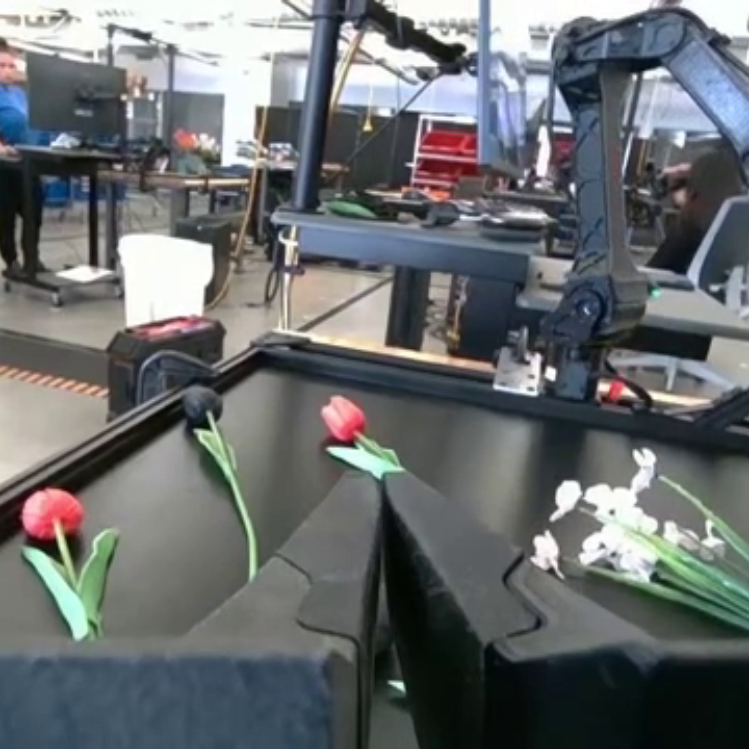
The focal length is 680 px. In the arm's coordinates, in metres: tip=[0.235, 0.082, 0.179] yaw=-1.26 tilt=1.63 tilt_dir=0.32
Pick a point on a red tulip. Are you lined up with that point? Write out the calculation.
Red tulip: pixel (53, 506)
Going straight down, the gripper lands: below the image
Gap right in the image: about -0.166 m
Gap up in the image: about 0.279 m
Image right, in the arm's axes = (cos(yaw), sin(yaw)) = (cos(-1.26), sin(-1.26)) = (0.306, -0.952)
Image up, in the arm's axes = (-sin(yaw), cos(yaw)) = (0.952, 0.306)
Move = gap right * image right + gap up * image up = -0.166 * (0.306, -0.952) + 0.279 * (0.952, 0.306) = (0.215, 0.243) m
Target = tip + move = (0.235, 0.082) + (0.215, 0.243) = (0.450, 0.325) m
Length of the move = sqrt(0.215^2 + 0.243^2) = 0.324 m
Lined up (within 0.02 m)? 0.324 >= 0.02, so no
